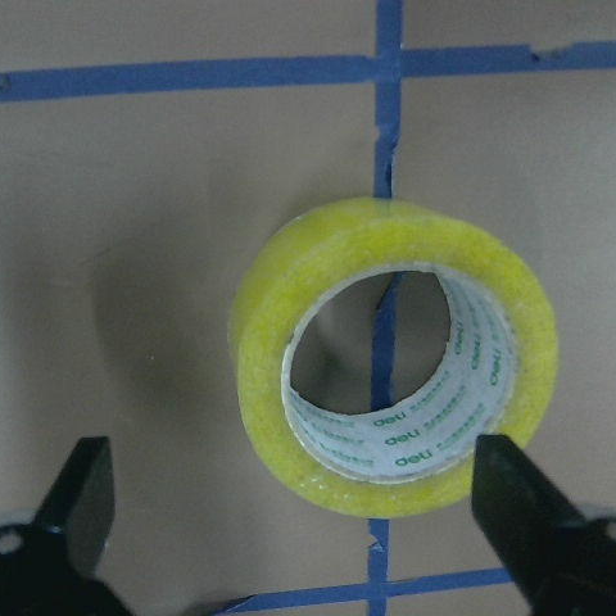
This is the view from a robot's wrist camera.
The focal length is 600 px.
Measured from the camera, the tape at <398, 461> is 228 mm away.
Getting the TCP in line with the tape at <398, 461> takes 44 mm right and 34 mm down.
